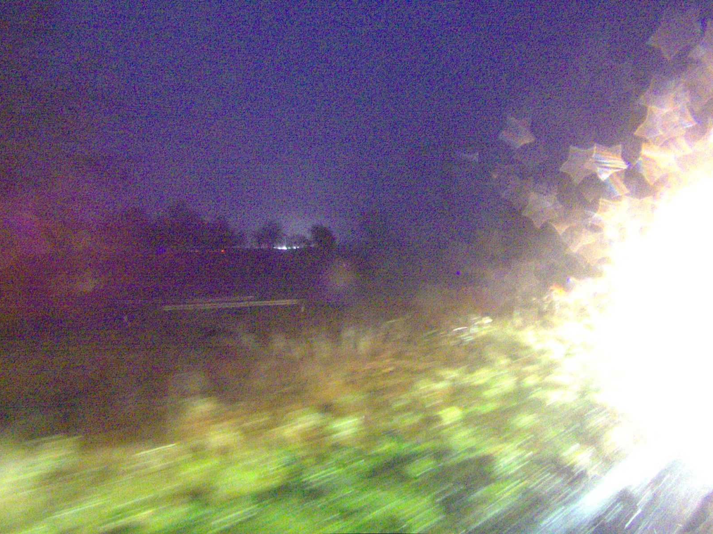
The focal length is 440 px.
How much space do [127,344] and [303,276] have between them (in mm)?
57902

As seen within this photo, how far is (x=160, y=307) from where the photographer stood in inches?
1215

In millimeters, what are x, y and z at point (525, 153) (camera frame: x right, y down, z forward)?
(862, -558, 2207)

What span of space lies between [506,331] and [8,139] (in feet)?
86.7

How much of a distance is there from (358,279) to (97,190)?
5148 centimetres

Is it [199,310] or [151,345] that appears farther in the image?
[199,310]

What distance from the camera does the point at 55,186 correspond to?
21.0 metres

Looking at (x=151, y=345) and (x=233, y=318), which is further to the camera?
(x=233, y=318)

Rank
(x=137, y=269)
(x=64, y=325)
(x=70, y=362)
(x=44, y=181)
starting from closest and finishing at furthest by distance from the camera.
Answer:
(x=70, y=362), (x=44, y=181), (x=64, y=325), (x=137, y=269)

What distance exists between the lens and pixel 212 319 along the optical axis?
30.3 m

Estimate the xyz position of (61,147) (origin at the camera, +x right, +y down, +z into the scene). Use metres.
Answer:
(-13.13, -5.14, 20.35)

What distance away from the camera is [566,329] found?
7.16m

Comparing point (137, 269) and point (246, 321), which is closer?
point (246, 321)

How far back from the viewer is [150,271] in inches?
3147

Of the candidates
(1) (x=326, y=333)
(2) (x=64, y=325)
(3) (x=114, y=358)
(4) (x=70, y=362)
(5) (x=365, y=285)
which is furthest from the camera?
(5) (x=365, y=285)

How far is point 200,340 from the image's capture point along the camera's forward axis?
2892cm

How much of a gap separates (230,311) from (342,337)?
53.9 feet

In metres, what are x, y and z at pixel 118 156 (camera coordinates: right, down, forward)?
(-11.81, -5.28, 22.57)

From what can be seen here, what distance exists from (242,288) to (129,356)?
1354 inches

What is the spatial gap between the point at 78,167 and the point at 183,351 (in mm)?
10953

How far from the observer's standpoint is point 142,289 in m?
60.3

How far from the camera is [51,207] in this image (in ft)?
101

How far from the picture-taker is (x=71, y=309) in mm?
38040
